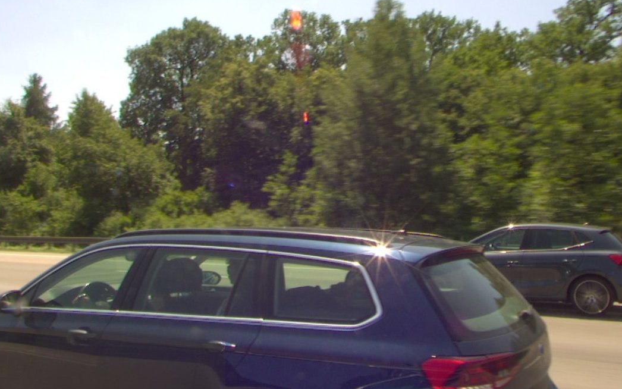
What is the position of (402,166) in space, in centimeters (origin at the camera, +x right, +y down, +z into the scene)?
(428, -128, 2753)

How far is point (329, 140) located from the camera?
2831 centimetres

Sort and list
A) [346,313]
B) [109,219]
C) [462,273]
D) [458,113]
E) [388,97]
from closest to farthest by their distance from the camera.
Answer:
1. [462,273]
2. [346,313]
3. [388,97]
4. [109,219]
5. [458,113]

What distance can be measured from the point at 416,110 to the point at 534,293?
25.5 metres

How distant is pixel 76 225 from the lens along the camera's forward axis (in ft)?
123

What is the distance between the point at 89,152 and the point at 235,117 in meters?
10.7

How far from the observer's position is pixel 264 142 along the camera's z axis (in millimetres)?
45447

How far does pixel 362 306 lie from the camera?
12.2 feet

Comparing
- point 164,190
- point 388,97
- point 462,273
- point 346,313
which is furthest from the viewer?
point 164,190

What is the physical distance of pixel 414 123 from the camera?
25947 mm

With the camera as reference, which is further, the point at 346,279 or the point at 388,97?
the point at 388,97

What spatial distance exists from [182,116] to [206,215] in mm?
14726

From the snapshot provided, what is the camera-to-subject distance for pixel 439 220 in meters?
26.1

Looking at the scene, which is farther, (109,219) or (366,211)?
(109,219)

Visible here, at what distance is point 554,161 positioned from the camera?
2285 cm

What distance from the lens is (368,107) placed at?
27970 millimetres

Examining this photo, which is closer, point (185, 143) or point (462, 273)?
point (462, 273)

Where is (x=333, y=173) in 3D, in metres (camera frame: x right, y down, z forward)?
(1.04, -0.90, 27.06)

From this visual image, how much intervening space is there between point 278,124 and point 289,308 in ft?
146

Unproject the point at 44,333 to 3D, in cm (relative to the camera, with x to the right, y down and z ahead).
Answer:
(-165, 83, 358)

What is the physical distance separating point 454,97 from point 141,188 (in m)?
22.3

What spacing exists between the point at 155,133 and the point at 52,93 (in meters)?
15.8

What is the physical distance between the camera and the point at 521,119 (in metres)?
36.0
